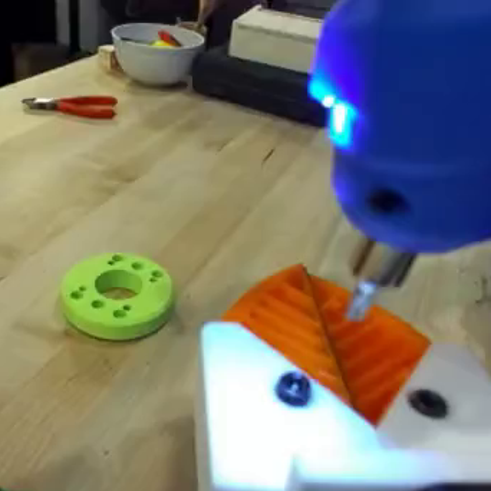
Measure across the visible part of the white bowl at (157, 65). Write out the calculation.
Real size: about 12.6 cm
Opposite edges: (117, 54), (195, 54)
Size in pixels = 195 - 117 = 78 px
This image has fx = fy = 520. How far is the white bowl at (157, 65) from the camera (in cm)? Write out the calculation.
Distance = focal length * real size / size in pixels = 520 * 12.6 / 78 = 84.0 cm
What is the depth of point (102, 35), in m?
2.96
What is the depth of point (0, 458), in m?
0.31
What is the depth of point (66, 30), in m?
2.88
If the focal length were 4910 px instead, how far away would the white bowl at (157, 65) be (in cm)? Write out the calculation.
Distance = focal length * real size / size in pixels = 4910 * 12.6 / 78 = 793.2 cm
